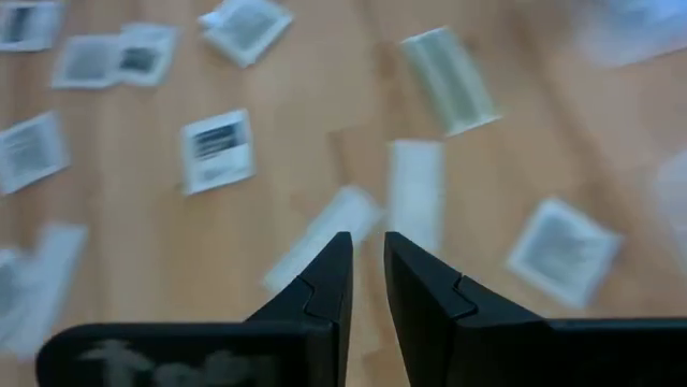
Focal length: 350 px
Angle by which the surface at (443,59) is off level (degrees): 0 deg
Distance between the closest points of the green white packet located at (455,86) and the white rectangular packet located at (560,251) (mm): 66 mm
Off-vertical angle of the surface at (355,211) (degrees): 90 deg
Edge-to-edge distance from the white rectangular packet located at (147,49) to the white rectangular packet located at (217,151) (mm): 51 mm
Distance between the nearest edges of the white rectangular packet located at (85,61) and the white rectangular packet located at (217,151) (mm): 81 mm
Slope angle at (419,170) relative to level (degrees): 0 deg
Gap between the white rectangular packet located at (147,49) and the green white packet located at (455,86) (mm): 188 mm
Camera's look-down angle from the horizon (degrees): 75 deg
